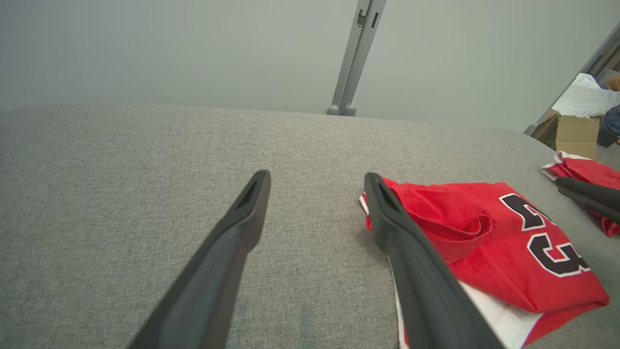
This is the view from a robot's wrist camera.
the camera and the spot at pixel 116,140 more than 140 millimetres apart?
Yes
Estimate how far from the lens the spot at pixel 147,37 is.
Approx. 431 millimetres
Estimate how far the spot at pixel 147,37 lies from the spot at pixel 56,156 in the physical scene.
Approx. 331 millimetres
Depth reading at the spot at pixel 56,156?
Approx. 207 millimetres
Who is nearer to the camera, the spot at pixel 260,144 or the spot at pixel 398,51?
The spot at pixel 260,144
